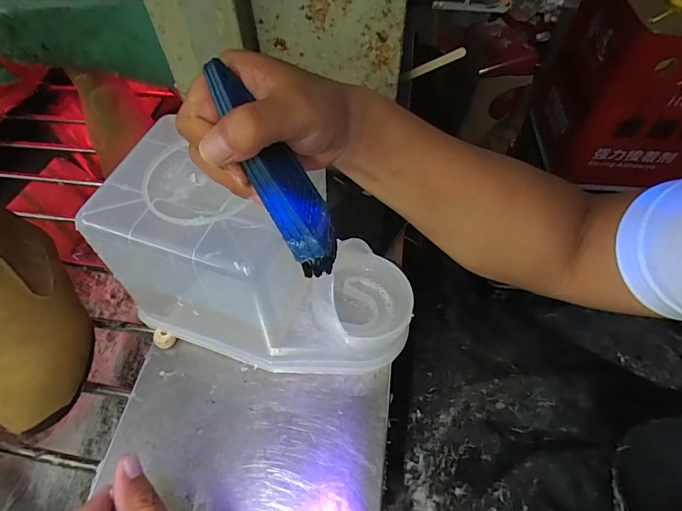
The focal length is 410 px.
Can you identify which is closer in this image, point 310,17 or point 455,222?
point 455,222

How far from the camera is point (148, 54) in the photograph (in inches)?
16.46

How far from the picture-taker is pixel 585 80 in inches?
26.14

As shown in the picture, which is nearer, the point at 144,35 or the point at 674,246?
the point at 674,246

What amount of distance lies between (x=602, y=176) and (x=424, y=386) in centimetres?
50.4

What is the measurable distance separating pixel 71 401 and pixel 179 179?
249mm

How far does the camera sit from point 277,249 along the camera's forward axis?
265 millimetres

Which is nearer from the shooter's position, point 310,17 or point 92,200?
point 92,200

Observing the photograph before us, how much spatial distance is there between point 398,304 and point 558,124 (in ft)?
1.815

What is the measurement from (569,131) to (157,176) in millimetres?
681

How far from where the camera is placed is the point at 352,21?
0.362 m

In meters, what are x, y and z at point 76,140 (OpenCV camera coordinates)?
(-0.578, -0.250, 0.845)

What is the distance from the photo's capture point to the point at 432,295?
1.803 feet

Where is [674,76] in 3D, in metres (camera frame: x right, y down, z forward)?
(0.435, -0.236, 0.571)

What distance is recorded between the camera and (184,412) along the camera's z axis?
1.187 feet

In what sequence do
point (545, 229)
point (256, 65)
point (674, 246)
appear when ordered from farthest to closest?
1. point (545, 229)
2. point (674, 246)
3. point (256, 65)

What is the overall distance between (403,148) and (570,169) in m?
0.547

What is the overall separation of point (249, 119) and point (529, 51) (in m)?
1.437

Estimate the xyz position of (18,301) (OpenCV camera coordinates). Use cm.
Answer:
(-32.3, 4.7, 38.3)

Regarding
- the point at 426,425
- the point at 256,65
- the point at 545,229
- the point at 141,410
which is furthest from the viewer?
the point at 426,425

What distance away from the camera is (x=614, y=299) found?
0.335 metres

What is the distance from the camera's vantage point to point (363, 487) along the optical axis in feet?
1.078

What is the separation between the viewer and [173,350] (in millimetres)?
398
